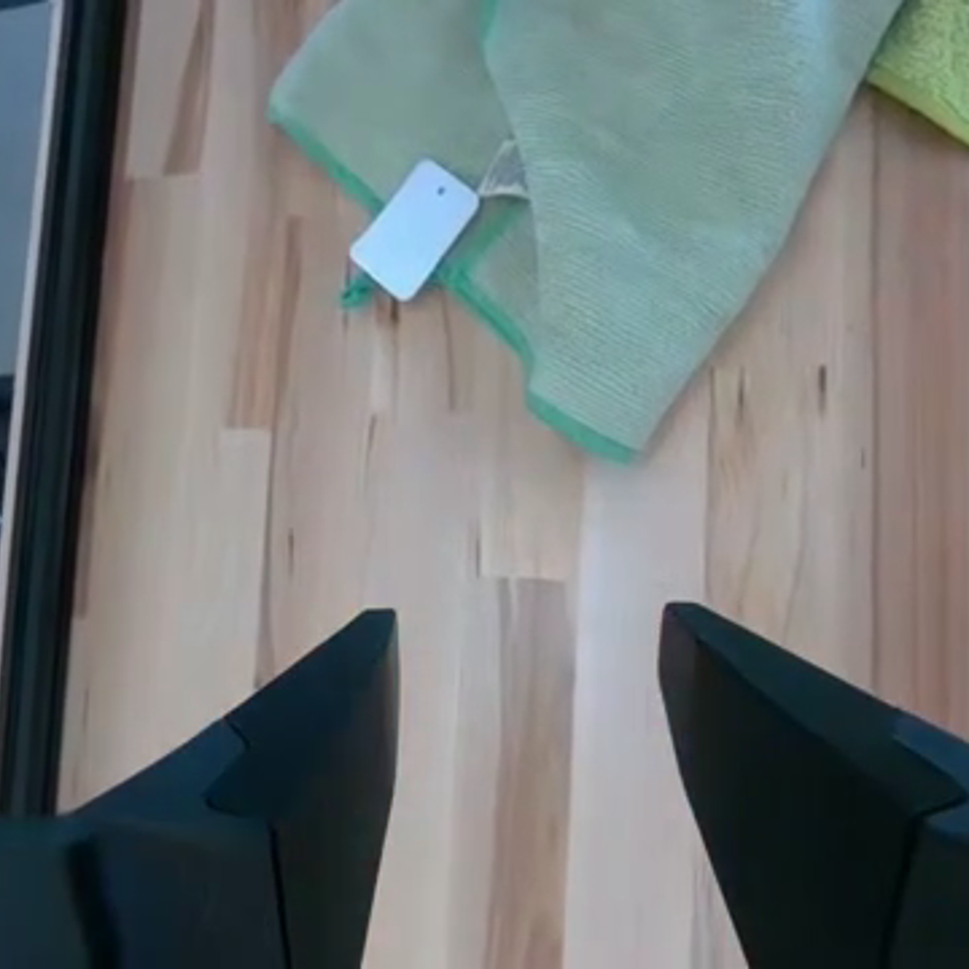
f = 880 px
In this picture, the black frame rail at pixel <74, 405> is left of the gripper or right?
left
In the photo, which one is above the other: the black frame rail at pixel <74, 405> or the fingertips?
the black frame rail at pixel <74, 405>
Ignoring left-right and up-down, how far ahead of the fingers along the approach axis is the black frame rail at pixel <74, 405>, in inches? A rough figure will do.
11 inches
